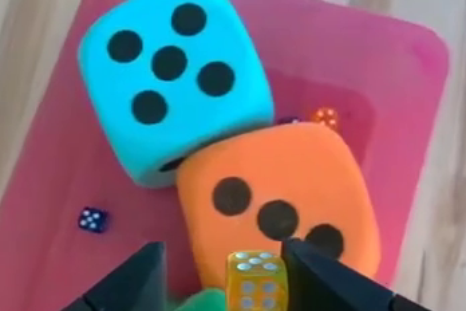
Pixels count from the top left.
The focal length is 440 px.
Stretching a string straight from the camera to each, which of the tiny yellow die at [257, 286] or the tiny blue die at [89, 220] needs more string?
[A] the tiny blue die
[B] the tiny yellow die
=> [A] the tiny blue die
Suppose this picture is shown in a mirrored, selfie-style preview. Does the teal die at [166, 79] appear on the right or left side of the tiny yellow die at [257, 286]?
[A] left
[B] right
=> [B] right
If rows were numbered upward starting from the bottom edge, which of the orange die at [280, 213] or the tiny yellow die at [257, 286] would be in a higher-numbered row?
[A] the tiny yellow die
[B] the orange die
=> [B] the orange die
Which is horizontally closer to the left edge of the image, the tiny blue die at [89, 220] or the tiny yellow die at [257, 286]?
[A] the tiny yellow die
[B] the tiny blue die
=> [B] the tiny blue die
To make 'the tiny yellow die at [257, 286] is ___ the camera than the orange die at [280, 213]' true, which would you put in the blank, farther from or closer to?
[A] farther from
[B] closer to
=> [B] closer to
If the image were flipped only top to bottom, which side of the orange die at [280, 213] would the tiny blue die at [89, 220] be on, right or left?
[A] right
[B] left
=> [B] left
